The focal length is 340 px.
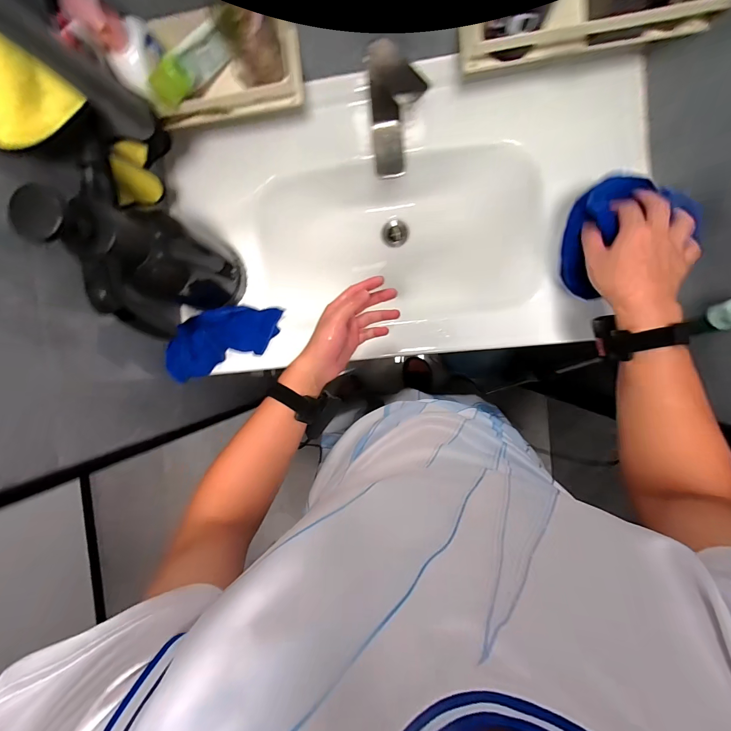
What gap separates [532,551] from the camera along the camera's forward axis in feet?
0.713

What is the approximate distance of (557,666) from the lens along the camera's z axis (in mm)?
160

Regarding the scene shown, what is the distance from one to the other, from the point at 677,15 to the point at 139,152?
719mm

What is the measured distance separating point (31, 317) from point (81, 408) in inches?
4.78

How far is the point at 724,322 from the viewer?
0.409 meters

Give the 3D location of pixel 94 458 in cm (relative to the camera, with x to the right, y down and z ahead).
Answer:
(-35.9, 12.3, 44.9)

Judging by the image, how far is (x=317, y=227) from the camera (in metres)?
0.697

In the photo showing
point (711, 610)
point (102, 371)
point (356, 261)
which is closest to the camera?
point (711, 610)

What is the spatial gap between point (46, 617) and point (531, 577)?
83.3 cm

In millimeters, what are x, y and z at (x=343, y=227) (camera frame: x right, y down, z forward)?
(-46, -293, 720)

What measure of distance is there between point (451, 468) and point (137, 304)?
0.429m

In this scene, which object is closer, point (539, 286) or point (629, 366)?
point (629, 366)

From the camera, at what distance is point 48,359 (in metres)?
0.395

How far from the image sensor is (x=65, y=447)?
0.413m

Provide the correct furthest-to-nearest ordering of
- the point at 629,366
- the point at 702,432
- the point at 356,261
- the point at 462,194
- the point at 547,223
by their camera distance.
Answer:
the point at 356,261 → the point at 462,194 → the point at 547,223 → the point at 629,366 → the point at 702,432

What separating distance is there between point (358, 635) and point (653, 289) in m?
0.432

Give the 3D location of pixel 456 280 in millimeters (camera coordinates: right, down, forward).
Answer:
(194, -181, 722)

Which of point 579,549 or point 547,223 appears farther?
point 547,223

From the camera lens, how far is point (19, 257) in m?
0.370

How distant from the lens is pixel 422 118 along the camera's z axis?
65.0 centimetres

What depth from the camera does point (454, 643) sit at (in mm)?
174

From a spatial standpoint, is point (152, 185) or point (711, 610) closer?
point (711, 610)

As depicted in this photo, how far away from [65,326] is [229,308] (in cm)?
24.0
